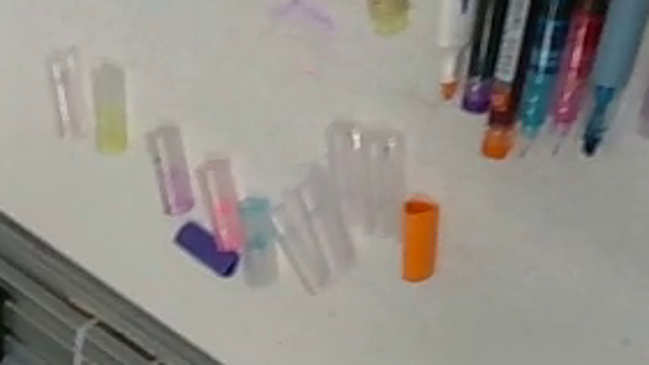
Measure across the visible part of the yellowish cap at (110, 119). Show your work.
True size ~ 4.1 cm
Opposite edges: (107, 63), (113, 153)
Apparent size = sqrt((113 - 107)**2 + (153 - 63)**2) = 90 px
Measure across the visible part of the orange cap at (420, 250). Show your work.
True size ~ 3.2 cm
Opposite edges: (420, 197), (420, 280)
Apparent size = 280 - 197 = 83 px
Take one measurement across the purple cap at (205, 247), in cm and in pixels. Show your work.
True size ~ 3.2 cm
Opposite edges: (181, 228), (233, 270)
Apparent size = sqrt((233 - 181)**2 + (270 - 228)**2) = 67 px
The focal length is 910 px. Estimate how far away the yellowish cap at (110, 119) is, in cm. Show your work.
Distance = focal length * true size / apparent size = 910 * 4.1 / 90 = 41.5 cm
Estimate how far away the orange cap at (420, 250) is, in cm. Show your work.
Distance = focal length * true size / apparent size = 910 * 3.2 / 83 = 35.1 cm
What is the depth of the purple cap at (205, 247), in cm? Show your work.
Distance = focal length * true size / apparent size = 910 * 3.2 / 67 = 43.5 cm
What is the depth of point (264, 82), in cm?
35.8
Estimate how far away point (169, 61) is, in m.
0.38
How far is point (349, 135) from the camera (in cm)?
34.3
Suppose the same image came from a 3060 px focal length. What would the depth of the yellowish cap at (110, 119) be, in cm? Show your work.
Distance = focal length * true size / apparent size = 3060 * 4.1 / 90 = 139.4 cm
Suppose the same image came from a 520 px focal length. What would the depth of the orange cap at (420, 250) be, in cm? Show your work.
Distance = focal length * true size / apparent size = 520 * 3.2 / 83 = 20.0 cm
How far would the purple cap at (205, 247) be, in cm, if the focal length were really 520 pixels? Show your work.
Distance = focal length * true size / apparent size = 520 * 3.2 / 67 = 24.8 cm
